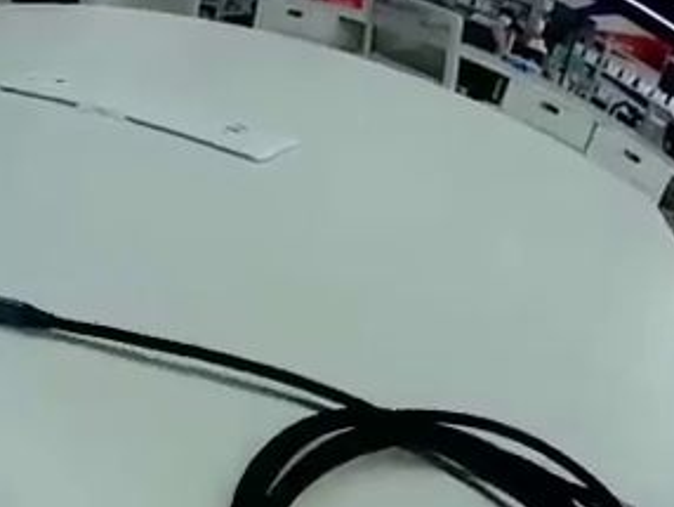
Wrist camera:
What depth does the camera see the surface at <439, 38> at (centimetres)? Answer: 174.3 cm
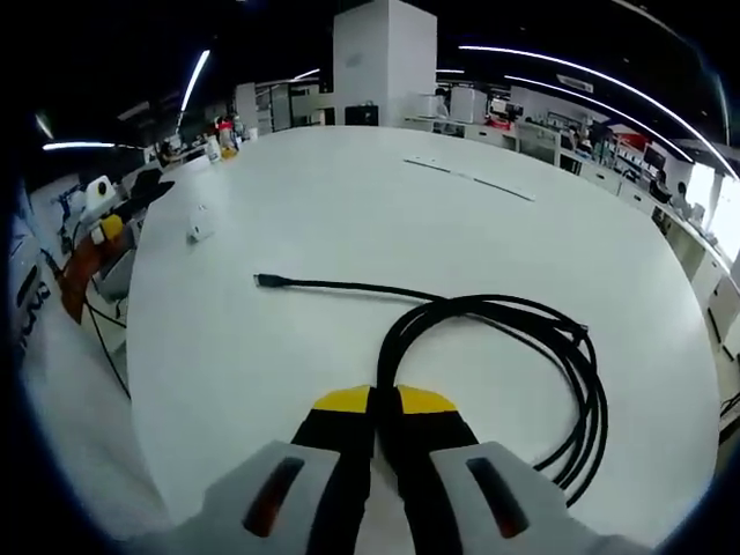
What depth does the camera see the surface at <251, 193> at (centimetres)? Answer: 38.6 cm
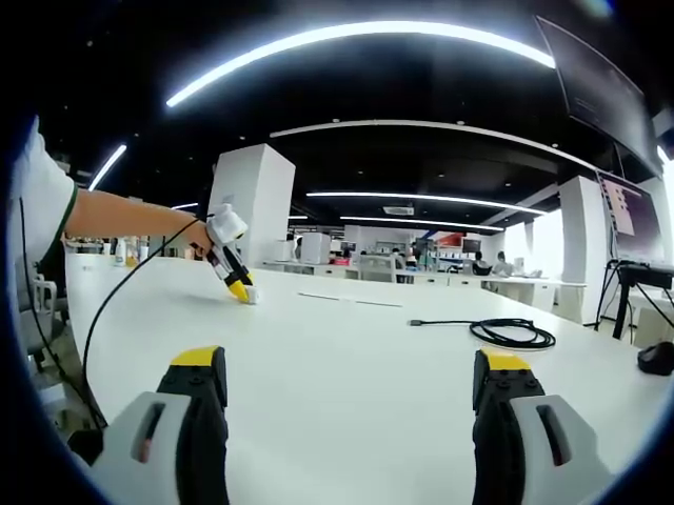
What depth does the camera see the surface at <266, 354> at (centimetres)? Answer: 22.3 cm
